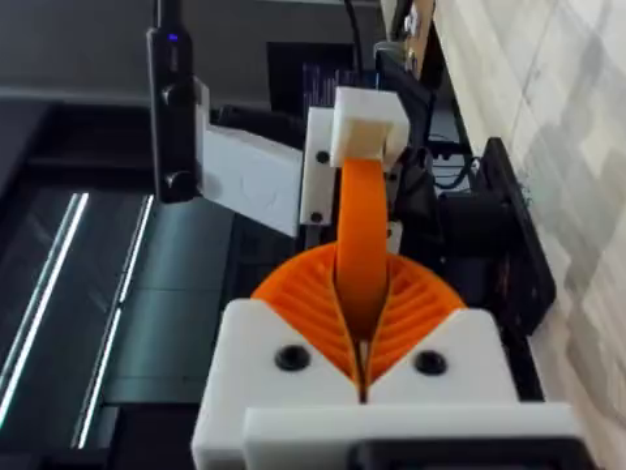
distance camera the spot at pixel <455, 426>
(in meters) Approx. 0.104 meters
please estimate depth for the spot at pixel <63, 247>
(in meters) Approx. 3.222 meters
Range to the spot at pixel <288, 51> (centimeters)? Approx. 195.9 centimeters
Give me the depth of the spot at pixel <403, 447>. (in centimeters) Approx. 10.0 centimeters
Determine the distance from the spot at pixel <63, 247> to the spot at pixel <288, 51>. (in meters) Approx. 2.136 meters
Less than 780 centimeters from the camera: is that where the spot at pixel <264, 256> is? Yes
